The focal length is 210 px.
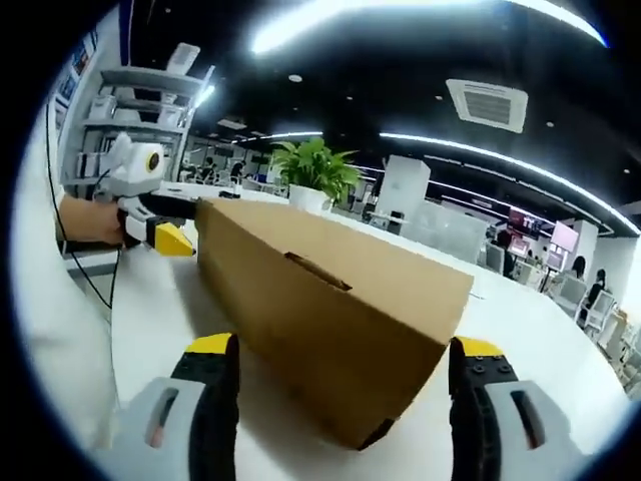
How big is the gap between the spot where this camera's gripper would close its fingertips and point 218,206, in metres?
0.168

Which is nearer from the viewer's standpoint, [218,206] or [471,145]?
[218,206]

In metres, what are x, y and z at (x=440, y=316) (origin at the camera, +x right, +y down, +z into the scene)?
(0.042, 0.029, 0.074)

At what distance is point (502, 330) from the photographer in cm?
25.7

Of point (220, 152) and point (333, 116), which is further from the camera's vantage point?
point (220, 152)

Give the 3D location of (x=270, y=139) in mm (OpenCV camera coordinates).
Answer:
(-1803, -2846, 5028)

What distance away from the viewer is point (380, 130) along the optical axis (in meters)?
3.850

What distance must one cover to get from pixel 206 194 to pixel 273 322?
3.142 ft

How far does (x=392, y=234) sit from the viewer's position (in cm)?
110.8

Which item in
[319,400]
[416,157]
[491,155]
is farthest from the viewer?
[416,157]

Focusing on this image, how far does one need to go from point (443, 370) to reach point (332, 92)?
3.738 m

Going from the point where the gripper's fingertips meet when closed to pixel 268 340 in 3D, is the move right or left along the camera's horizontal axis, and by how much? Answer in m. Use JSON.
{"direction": "left", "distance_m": 0.056}

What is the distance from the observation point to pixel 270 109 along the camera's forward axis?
12.461ft

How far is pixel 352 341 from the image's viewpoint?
78 mm

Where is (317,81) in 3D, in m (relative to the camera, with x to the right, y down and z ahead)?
(-0.297, -2.522, 2.536)

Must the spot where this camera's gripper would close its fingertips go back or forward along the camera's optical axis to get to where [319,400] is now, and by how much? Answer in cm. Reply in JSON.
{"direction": "back", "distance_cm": 3.2}

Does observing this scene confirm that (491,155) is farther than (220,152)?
No

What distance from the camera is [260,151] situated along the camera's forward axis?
16.399ft

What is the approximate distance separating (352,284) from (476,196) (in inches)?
222.50

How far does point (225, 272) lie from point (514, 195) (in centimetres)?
609.4

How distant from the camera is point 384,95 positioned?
8.307ft

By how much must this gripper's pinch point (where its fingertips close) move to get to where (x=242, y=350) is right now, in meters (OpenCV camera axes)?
(-0.087, 0.030, 0.014)

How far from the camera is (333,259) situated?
0.111 meters

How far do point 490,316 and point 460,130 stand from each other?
139.60 inches

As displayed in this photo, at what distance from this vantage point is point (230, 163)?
16.349ft

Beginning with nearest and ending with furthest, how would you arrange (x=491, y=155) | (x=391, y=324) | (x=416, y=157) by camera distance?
(x=391, y=324), (x=491, y=155), (x=416, y=157)

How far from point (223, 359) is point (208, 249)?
0.512 ft
